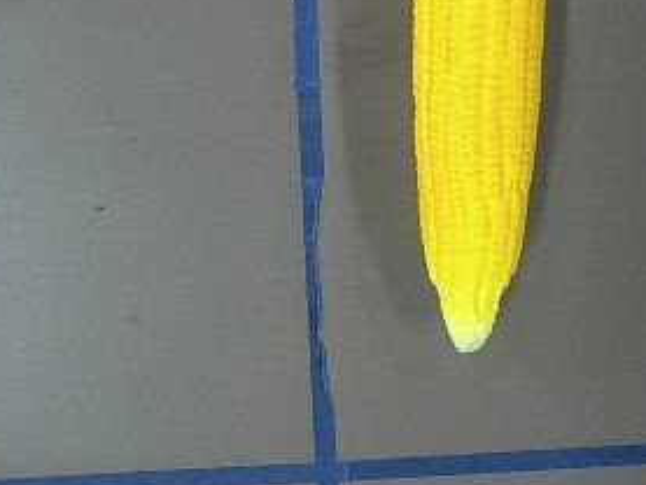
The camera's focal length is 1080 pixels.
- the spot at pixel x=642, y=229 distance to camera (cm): 48
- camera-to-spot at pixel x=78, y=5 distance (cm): 44
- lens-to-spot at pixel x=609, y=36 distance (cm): 46
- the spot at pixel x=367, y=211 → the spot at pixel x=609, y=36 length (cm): 13
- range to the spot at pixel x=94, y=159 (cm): 46
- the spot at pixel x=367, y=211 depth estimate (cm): 47
